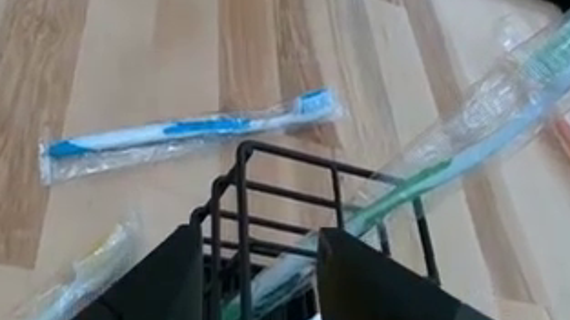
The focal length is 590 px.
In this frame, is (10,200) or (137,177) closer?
(10,200)

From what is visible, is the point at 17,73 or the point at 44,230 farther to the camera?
the point at 17,73

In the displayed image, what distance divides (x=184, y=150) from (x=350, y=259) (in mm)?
242

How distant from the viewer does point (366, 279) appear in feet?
0.27

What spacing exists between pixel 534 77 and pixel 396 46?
0.976 ft

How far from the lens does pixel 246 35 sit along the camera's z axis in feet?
1.34

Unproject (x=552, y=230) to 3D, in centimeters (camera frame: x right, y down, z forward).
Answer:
(18.1, 4.8, 43.3)

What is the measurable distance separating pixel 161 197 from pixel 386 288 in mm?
230

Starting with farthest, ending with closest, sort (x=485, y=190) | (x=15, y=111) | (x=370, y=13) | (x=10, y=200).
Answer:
1. (x=370, y=13)
2. (x=485, y=190)
3. (x=15, y=111)
4. (x=10, y=200)

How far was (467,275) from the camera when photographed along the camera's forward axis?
36.8cm

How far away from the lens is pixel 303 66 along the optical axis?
0.41m

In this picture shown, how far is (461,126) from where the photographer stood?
8.15 inches

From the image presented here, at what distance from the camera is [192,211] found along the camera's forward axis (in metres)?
0.30

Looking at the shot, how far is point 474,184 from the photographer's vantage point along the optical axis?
424 millimetres

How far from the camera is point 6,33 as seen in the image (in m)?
0.31

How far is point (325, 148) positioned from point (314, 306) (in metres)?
0.12

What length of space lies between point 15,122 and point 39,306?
99 mm

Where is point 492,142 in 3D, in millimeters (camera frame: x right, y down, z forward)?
(67, -6, 203)

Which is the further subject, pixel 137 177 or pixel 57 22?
pixel 57 22

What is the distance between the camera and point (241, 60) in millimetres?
389

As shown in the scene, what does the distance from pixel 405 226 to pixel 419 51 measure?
0.18 m

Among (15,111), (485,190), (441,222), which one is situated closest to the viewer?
(15,111)

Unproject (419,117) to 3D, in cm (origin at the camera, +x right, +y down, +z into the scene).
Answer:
(9.5, -3.1, 44.2)
